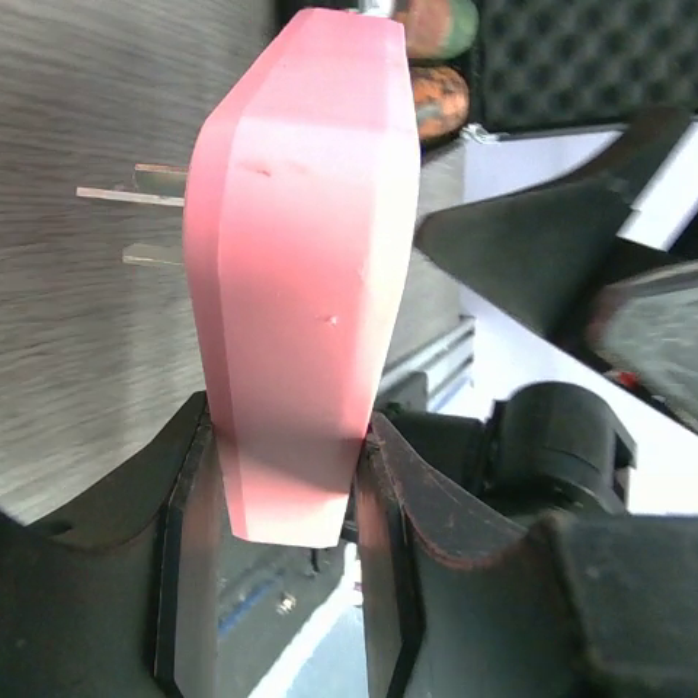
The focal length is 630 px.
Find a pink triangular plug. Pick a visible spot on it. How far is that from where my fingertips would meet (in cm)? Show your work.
Where the fingertips would meet: at (296, 428), depth ≈ 14.9 cm
Pink triangular plug: at (307, 151), depth ≈ 7.8 cm
Ahead = object depth − fingertip depth = 7.8 − 14.9 = -7.1 cm
Right of the fingertips ≈ 0.3 cm
Down from the fingertips ≈ -4.3 cm
Total distance = √(ahead² + right² + down²) = √((-7.1)² + 0.3² + (-4.3)²) = 8.3 cm
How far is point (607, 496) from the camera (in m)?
0.33
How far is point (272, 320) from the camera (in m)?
0.09
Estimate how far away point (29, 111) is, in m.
0.16
